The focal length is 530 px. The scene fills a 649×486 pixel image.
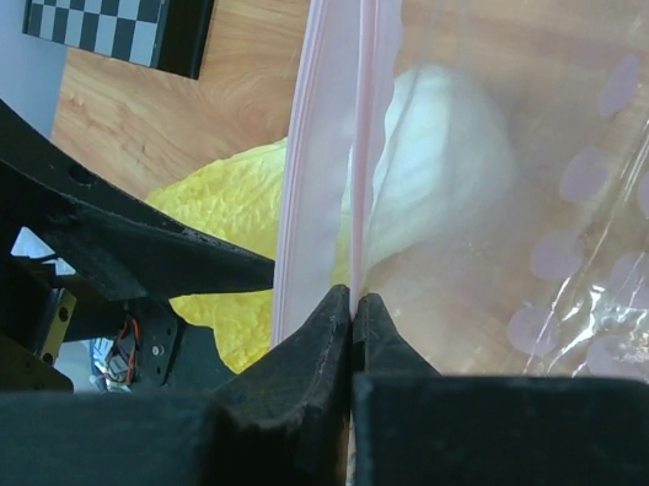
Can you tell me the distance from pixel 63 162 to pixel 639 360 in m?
0.25

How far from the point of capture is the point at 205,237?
0.20m

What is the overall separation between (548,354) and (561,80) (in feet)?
0.46

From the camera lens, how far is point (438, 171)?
0.999 ft

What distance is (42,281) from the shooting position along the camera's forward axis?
215 mm

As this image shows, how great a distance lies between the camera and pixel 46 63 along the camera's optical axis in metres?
0.69

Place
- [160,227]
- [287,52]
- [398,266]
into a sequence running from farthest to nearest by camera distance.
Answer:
1. [287,52]
2. [398,266]
3. [160,227]

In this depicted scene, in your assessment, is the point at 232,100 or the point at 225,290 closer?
the point at 225,290

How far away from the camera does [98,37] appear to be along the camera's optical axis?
51.5cm

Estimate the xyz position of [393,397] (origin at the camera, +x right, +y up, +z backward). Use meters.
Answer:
(0.004, -0.010, -0.033)

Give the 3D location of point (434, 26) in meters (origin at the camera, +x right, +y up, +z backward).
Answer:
(0.066, 0.129, -0.307)

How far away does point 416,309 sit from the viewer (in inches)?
12.42

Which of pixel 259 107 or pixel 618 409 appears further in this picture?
pixel 259 107

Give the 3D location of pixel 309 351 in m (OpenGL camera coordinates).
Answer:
(-0.003, -0.020, -0.099)

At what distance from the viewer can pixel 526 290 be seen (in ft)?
0.88

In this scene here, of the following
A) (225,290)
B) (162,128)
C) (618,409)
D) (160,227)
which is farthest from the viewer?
(162,128)

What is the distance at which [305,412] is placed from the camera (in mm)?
66

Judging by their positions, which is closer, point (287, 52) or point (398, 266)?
point (398, 266)

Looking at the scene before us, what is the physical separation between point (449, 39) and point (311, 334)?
24.7 centimetres

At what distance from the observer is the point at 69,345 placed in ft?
2.06

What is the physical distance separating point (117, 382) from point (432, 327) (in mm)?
373

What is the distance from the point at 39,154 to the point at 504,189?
0.698ft

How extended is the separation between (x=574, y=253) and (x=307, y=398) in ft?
0.71
